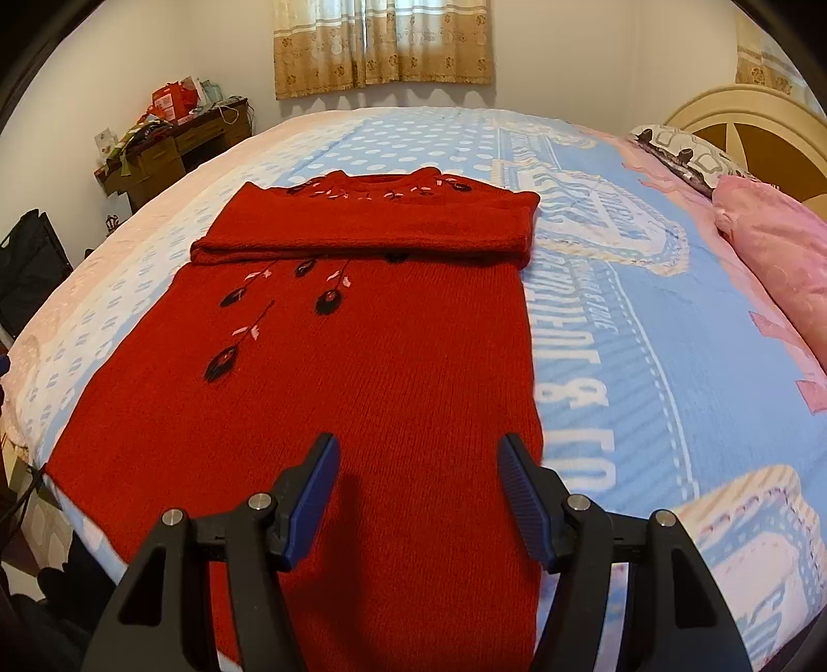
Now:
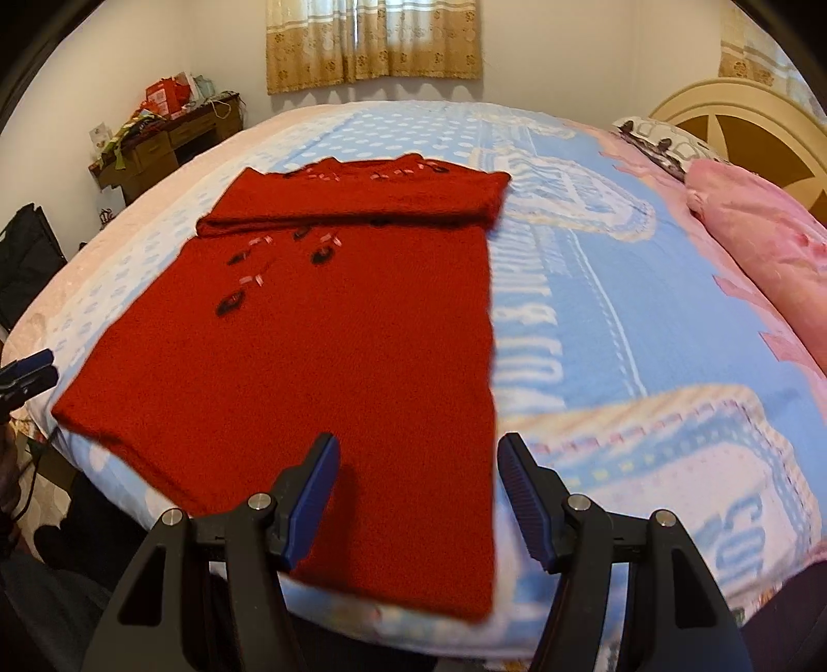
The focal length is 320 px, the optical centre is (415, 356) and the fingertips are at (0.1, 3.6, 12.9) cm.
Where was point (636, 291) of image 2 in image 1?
[683, 347]
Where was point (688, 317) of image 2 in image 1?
[733, 376]
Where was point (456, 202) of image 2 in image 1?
[484, 234]
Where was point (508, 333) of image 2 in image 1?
[556, 422]
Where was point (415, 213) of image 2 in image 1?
[438, 247]
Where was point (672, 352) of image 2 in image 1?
[721, 430]
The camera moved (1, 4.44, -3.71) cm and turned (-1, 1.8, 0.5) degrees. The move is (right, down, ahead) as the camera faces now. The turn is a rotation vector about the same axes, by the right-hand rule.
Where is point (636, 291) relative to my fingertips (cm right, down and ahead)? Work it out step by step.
Match in image 1: (683, 347)
Lens distortion: too large to triangulate
Estimated depth ≈ 22.5 cm
Right of the camera ≈ 19.2 cm
Down from the camera ≈ -5.6 cm
Offset = (right, down, depth) - fingertips = (19.2, -5.6, 22.5) - (0.1, 3.6, 12.9) = (19.1, -9.2, 9.6) cm
Between the fingers? no
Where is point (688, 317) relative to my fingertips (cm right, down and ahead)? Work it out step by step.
Match in image 1: (733, 376)
Lens distortion: too large to triangulate
Estimated depth ≈ 20.2 cm
Right of the camera ≈ 23.9 cm
Down from the camera ≈ -3.4 cm
Offset = (right, down, depth) - fingertips = (23.9, -3.4, 20.2) - (0.1, 3.6, 12.9) = (23.8, -7.0, 7.3) cm
Between the fingers? no
